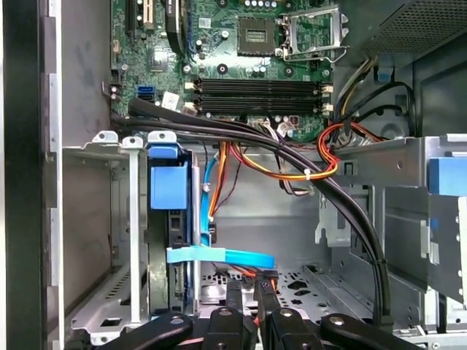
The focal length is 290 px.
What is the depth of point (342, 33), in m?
0.301
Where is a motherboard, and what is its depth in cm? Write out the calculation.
Pixel: (203, 58)
Edges: (112, 70), (331, 70)
Apparent span = 331 − 112 = 219 px
Physical span ≈ 24.1 cm
Distance = focal length × physical span ÷ apparent span = 290 × 24.1 ÷ 219 = 31.9 cm
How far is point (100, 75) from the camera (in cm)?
28.6
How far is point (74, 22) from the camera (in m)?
0.232
